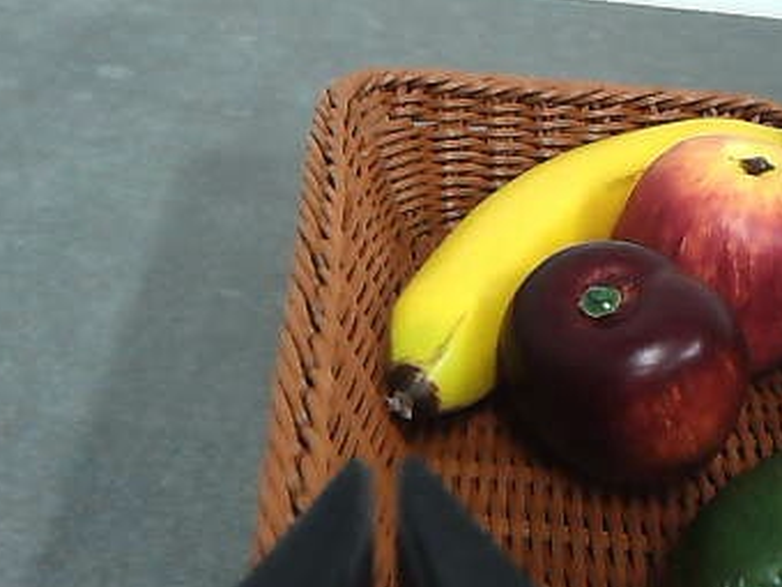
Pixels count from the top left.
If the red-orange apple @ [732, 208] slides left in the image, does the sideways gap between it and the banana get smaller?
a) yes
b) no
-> a
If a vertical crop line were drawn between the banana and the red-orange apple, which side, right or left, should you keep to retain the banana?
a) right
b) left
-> b
